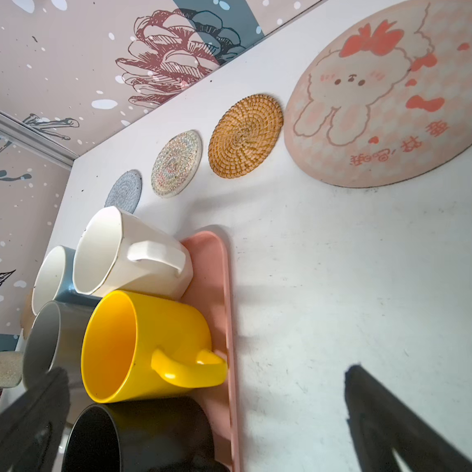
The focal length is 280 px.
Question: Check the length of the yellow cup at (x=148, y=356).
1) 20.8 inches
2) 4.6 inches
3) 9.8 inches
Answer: 2

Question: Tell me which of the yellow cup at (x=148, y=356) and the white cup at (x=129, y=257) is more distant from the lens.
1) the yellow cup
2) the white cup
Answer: 2

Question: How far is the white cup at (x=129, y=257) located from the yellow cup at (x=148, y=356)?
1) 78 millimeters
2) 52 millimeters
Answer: 1

